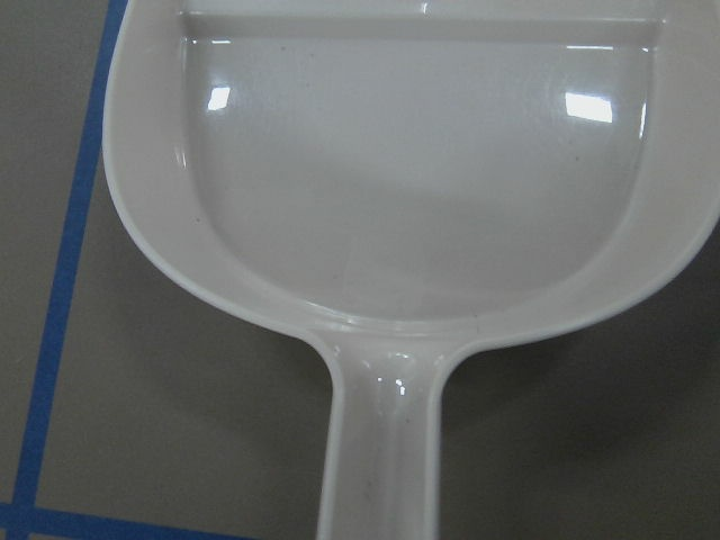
Is the spot at pixel (x=700, y=465) nearer the camera than the spot at pixel (x=109, y=231), or is it the reverse?
spot at pixel (x=700, y=465)
I'd like the distance from the camera to the spot at pixel (x=618, y=214). In inches, please.
8.4
I need the depth offset of the spot at pixel (x=686, y=507) relative to the spot at pixel (x=335, y=388), please. In inches, please.
2.1
Estimate the distance that separates the spot at pixel (x=335, y=388) and the spot at pixel (x=686, y=507). In inches, please.
5.9
How far is the spot at pixel (x=196, y=460) from me, looking through this camera, in inches?
8.3
From this vantage point, how far off is the spot at pixel (x=632, y=44), in inches?
8.8
Can you measure the spot at pixel (x=196, y=460) to the spot at pixel (x=632, y=44), in inches?
10.0
I need the actual distance from the spot at pixel (x=109, y=231) to the spot at pixel (x=618, y=214), not the on-screen one. In inches, please.
8.5
